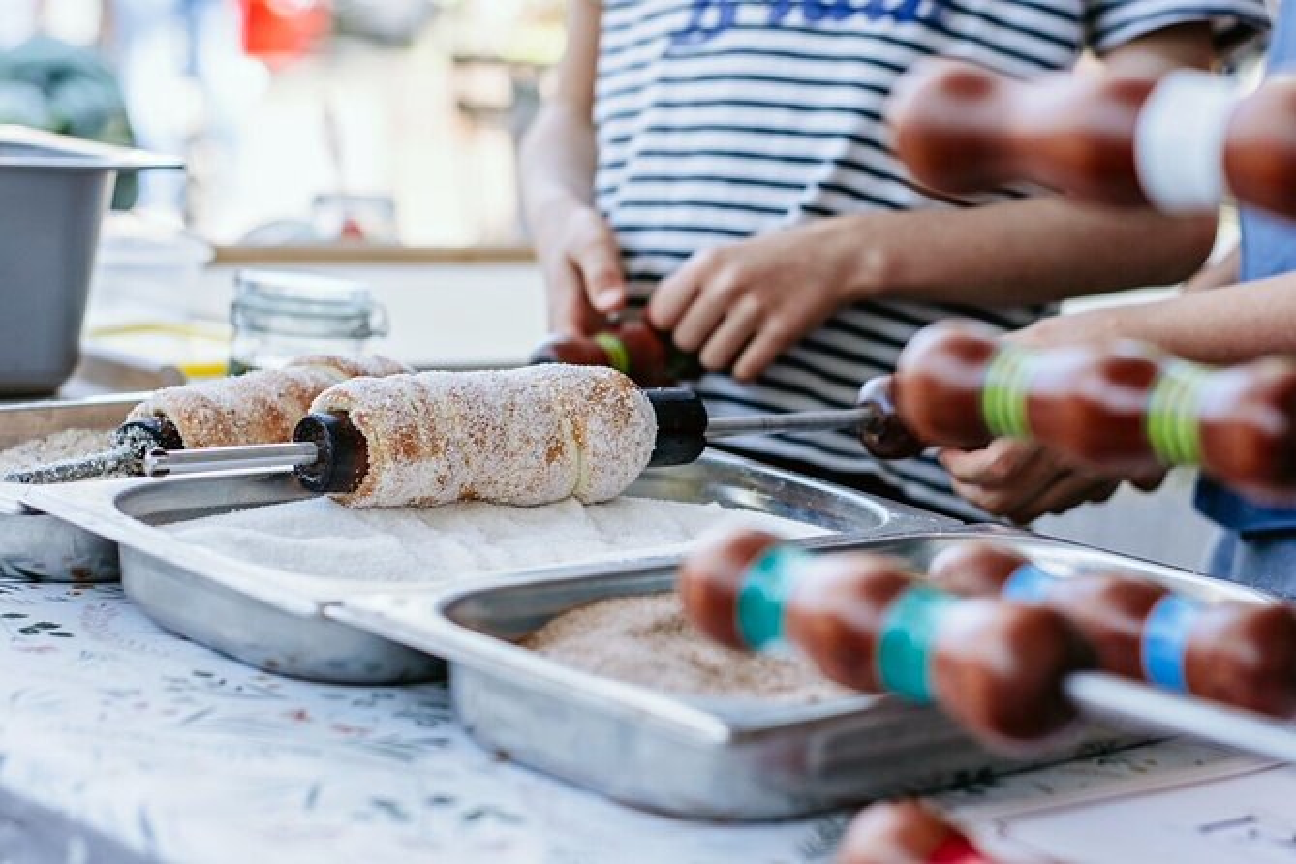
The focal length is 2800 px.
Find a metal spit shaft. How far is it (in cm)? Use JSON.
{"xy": [307, 450], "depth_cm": 153.8}
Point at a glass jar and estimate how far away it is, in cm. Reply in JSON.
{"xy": [299, 318], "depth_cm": 205.6}
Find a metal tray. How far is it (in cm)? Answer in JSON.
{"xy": [709, 729], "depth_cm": 119.4}
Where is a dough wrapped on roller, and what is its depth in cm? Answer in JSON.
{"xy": [494, 434], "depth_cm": 158.2}
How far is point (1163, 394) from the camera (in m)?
1.12
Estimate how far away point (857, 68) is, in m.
1.99
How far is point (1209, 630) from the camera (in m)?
1.18
